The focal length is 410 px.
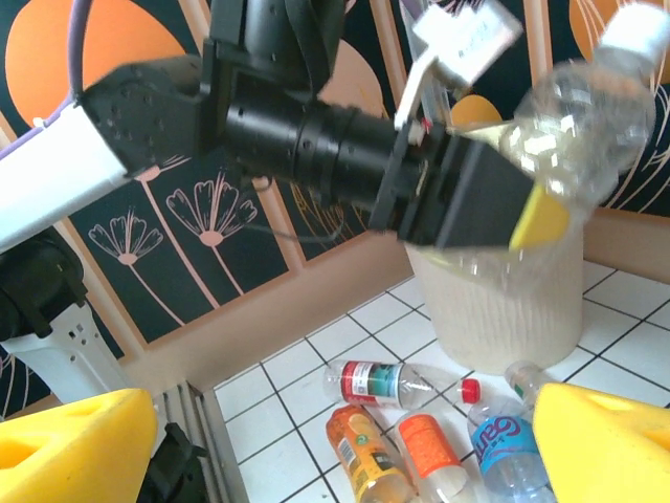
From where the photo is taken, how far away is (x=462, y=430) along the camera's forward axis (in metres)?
0.54

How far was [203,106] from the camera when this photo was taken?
0.23m

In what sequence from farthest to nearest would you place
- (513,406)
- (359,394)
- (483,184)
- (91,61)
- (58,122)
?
(91,61) > (359,394) > (513,406) > (58,122) > (483,184)

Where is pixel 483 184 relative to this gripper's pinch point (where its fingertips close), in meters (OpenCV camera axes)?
(0.069, -0.068, 0.105)

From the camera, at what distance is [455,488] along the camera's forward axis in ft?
1.40

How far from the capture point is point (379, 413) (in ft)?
1.98

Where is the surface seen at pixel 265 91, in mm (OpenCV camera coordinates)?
(-40, -96, 240)

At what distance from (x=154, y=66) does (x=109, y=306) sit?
61.6 centimetres

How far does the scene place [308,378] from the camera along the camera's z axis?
722 mm

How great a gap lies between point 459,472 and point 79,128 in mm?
463

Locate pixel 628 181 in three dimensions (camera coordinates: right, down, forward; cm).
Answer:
(45.7, -11.5, 63.6)

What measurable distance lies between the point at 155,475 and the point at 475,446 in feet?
1.19

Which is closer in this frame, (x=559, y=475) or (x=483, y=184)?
(x=559, y=475)

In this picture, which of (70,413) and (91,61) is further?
(91,61)

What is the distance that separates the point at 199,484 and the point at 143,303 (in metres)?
0.35

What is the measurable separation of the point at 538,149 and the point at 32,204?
0.34m

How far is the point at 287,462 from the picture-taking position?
0.58m

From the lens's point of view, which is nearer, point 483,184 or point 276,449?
point 483,184

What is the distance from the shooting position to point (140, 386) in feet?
2.62

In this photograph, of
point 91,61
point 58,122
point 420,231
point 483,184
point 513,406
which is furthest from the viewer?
point 91,61

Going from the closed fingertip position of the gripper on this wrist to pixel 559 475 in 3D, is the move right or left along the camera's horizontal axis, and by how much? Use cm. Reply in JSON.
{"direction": "right", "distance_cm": 4.4}

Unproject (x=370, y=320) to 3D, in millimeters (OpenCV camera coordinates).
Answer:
(70, 127, 819)

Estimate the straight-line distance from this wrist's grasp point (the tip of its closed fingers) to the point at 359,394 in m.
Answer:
0.53

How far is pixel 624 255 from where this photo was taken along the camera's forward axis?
0.69 metres

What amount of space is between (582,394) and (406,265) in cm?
88.8

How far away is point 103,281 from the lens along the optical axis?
0.72m

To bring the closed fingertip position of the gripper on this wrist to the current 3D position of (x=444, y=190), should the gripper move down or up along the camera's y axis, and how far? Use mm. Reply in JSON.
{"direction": "up", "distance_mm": 67}
